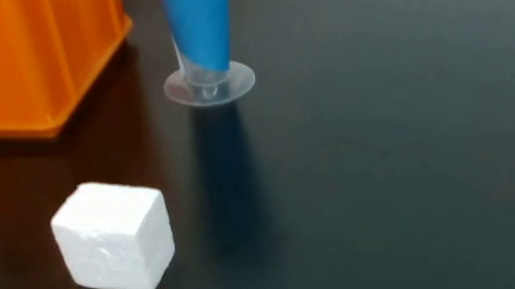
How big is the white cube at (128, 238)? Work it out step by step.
Actual size ~ 4.7 cm
Opposite edges: (53, 231), (172, 243)
Size in the image = sqrt((172 - 53)**2 + (243 - 231)**2) = 120 px
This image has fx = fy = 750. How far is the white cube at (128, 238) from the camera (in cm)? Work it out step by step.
Distance = focal length * actual size / size in the image = 750 * 4.7 / 120 = 29.4 cm
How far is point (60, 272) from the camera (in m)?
0.316
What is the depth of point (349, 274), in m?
0.305
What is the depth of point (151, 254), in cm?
29.9
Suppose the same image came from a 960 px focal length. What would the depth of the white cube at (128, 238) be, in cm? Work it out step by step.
Distance = focal length * actual size / size in the image = 960 * 4.7 / 120 = 37.6 cm
